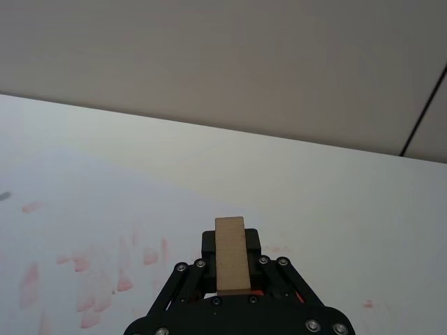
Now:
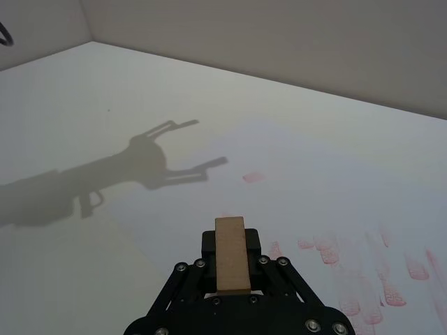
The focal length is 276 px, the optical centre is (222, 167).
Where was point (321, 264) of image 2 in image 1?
[75, 273]
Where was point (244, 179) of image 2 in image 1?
[27, 211]
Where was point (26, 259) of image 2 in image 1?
out of view
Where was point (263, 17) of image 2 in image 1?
[58, 51]
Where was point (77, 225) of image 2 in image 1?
out of view
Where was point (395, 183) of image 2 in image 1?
[163, 188]
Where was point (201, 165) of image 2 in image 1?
out of view
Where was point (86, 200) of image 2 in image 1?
out of view
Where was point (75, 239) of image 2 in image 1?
out of view
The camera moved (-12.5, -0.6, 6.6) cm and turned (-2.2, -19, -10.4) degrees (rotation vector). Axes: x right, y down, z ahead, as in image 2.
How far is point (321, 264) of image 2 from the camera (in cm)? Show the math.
Match in image 1: (75, 273)
Lens distortion: small
With the camera's turn undone = (75, 273) rotated by (2.2, 19, 10.4) degrees = (166, 233)
Disparity in x = 166 - 321 = -155 px
Pixels from centre = 166 - 222 = -56 px
Depth = (focal length · move right - pixels from centre · move ahead) / disparity = (276 · (-12.5) - (-56) · 6.6) / (-155) = (-3450 - (-369.6)) / (-155) = -3080.4 / (-155) = 19.9 cm
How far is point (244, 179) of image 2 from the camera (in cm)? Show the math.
Match in image 1: (27, 211)
Lens distortion: small
With the camera's turn undone = (27, 211) rotated by (2.2, 19, 10.4) degrees = (139, 172)
Disparity in x = 139 - 244 = -105 px
Pixels from centre = 139 - 222 = -83 px
Depth = (focal length · move right - pixels from centre · move ahead) / disparity = (276 · (-12.5) - (-83) · 6.6) / (-105) = (-3450 - (-547.8)) / (-105) = -2902.2 / (-105) = 27.6 cm
